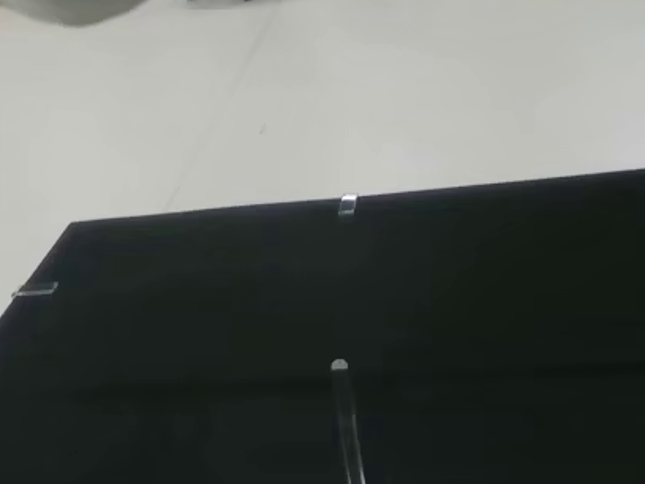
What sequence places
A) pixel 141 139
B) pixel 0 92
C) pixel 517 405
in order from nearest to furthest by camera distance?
pixel 517 405
pixel 141 139
pixel 0 92

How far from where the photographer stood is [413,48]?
10.977ft

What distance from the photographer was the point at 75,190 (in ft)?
9.32

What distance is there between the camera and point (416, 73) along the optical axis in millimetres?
3139

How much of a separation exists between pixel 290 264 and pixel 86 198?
1.90m

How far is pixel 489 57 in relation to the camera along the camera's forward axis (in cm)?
314.9

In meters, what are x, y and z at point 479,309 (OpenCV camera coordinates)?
(0.143, 0.061, 0.873)

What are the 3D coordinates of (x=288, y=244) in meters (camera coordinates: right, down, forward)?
(-0.037, 0.003, 1.040)

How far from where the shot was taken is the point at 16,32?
14.469 ft

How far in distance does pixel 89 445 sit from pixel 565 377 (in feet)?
1.30

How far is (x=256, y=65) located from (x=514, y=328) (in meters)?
2.77

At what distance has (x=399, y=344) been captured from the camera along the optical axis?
850 millimetres

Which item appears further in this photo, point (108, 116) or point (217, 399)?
point (108, 116)

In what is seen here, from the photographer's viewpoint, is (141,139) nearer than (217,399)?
No

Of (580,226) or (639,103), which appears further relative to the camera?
(639,103)

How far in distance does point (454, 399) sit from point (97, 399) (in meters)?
0.32

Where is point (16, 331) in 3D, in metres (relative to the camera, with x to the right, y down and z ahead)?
(-0.310, 0.091, 0.984)

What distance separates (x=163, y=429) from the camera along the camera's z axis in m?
0.80

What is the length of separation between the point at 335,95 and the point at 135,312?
7.251 feet

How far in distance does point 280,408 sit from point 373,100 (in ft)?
7.52

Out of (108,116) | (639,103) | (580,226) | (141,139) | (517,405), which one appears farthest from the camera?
(108,116)

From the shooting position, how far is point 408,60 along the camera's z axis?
3.25m

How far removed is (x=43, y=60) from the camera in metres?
3.99
